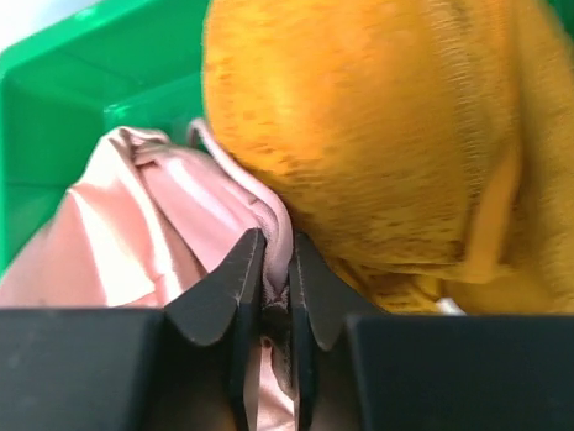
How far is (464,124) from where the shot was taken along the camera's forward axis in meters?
0.113

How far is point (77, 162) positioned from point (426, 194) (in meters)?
0.188

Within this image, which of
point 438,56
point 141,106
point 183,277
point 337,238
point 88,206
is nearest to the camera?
point 438,56

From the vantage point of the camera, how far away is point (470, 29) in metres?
0.109

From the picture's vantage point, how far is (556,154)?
0.113 meters

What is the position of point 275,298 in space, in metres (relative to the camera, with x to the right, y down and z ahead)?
(-0.003, 0.020, 0.119)

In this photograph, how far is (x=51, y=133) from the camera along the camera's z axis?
234mm

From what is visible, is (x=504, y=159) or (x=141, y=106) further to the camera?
(x=141, y=106)

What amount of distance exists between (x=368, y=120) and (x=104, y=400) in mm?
96

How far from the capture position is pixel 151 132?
21.2 centimetres

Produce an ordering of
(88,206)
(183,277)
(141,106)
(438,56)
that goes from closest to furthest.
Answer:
(438,56) → (183,277) → (88,206) → (141,106)

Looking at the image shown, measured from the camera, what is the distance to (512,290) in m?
0.134

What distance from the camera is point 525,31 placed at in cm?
11.0

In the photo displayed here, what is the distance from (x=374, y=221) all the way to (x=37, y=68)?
178mm

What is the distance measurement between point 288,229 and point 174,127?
0.137m

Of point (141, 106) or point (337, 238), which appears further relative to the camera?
point (141, 106)

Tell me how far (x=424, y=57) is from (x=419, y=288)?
73mm

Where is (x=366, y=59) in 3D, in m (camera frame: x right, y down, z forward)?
(0.019, -0.037, 0.112)

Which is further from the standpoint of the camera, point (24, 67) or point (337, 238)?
point (24, 67)

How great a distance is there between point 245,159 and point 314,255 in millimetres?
34

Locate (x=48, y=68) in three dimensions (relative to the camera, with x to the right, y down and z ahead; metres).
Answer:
(-0.110, -0.068, 0.218)

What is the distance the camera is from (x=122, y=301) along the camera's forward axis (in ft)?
0.672

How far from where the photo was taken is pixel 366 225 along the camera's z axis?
13.0 cm
